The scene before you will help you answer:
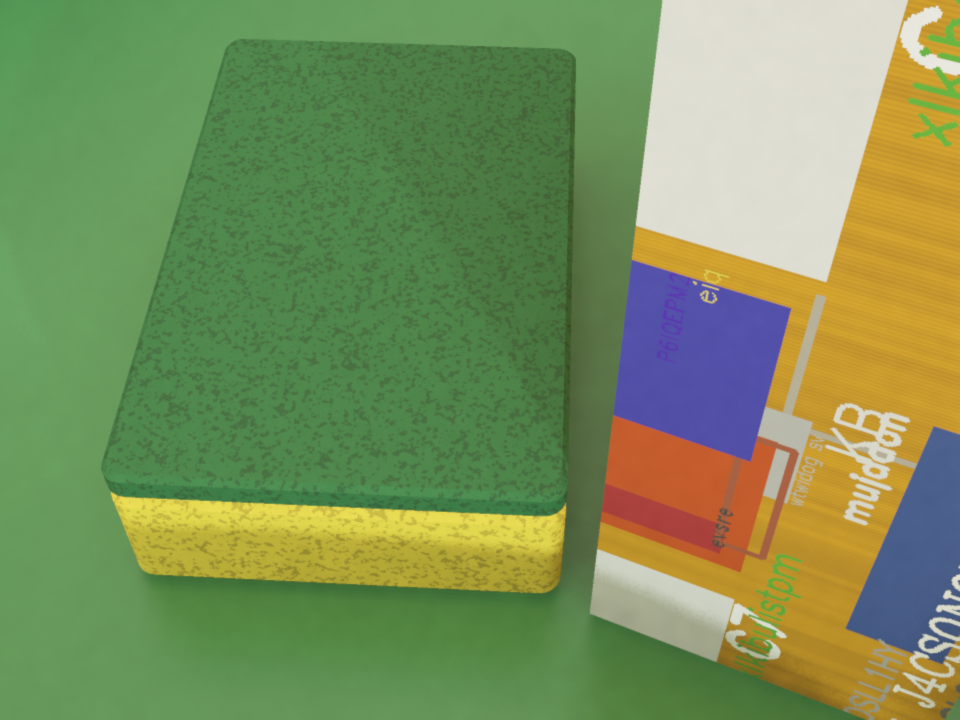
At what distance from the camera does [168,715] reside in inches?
8.26

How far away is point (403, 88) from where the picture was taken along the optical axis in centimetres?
26.2

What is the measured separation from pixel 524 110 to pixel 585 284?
0.038m

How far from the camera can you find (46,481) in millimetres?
239

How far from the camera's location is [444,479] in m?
0.201

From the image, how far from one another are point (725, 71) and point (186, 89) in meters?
0.209

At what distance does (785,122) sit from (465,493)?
0.089 meters

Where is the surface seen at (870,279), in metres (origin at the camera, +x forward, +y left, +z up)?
(0.141, -0.042, 0.009)

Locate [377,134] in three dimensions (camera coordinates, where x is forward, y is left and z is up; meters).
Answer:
(0.254, 0.020, 0.044)

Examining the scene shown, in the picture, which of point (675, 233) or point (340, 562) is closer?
point (675, 233)

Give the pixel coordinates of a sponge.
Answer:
(361, 325)

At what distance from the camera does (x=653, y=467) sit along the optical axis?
18.2 cm

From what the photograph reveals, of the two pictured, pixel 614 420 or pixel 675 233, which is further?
pixel 614 420

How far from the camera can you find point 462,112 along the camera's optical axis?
0.258 m

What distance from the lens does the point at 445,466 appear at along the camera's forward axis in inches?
7.99

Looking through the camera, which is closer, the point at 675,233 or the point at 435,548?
the point at 675,233

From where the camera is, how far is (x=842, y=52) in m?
0.122

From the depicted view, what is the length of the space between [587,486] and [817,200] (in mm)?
110
